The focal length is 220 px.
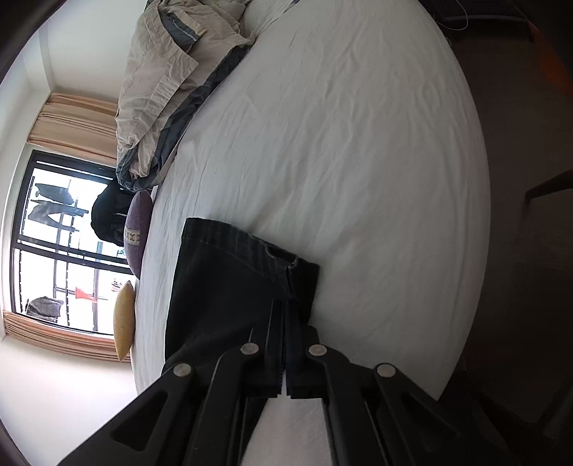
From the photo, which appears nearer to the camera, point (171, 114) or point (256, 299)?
point (256, 299)

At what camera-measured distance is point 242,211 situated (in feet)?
0.627

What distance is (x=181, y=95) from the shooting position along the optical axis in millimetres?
571

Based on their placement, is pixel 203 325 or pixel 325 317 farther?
pixel 203 325

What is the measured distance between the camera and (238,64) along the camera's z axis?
0.485m

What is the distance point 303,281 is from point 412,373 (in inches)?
2.85

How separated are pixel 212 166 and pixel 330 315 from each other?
0.906 feet

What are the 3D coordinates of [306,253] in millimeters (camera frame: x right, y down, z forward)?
(11, 12, 125)

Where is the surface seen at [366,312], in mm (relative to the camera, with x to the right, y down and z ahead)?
(36, 35, 90)

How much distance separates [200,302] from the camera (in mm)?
200

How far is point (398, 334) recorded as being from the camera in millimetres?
76

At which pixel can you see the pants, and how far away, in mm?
(229, 287), 173 mm

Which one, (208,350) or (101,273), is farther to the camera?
(101,273)

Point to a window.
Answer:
(59,247)

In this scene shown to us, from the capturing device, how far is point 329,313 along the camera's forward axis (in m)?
0.104

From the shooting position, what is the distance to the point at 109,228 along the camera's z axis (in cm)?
156.8

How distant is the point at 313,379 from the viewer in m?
0.063

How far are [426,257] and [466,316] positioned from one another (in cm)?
3.1

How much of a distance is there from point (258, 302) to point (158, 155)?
899 mm
